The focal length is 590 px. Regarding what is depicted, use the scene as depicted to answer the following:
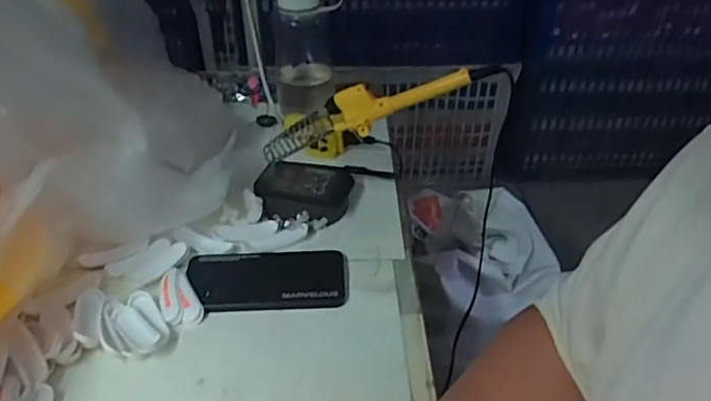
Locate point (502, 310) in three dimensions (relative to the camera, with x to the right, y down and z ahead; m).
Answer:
(0.231, 0.173, 0.927)

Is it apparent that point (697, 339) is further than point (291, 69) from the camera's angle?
No

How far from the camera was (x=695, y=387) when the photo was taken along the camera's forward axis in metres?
0.231

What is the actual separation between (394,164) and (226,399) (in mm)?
365

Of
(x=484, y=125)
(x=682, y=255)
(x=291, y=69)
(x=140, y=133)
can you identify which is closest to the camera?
(x=682, y=255)

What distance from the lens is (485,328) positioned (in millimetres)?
915

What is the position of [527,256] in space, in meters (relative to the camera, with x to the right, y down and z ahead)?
(0.283, 0.092, 0.966)

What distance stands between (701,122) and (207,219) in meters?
1.678

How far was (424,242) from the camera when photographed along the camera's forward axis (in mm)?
1043

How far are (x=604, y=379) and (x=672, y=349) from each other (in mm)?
48

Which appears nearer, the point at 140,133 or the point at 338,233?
the point at 140,133

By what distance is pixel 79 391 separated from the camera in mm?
499

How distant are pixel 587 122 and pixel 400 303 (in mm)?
1330

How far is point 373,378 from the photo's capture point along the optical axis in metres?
0.515

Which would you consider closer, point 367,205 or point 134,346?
point 134,346

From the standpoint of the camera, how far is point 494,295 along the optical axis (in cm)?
94.0

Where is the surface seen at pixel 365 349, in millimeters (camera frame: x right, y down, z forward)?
(9, 136, 540)

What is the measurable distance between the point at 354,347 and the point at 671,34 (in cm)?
147.2

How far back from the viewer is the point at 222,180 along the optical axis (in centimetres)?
64.9

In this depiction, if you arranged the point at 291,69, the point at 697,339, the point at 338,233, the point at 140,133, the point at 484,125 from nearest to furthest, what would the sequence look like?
1. the point at 697,339
2. the point at 140,133
3. the point at 338,233
4. the point at 291,69
5. the point at 484,125

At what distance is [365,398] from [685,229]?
0.314 metres

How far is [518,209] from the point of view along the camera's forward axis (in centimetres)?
103.5

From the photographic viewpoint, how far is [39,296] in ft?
1.864
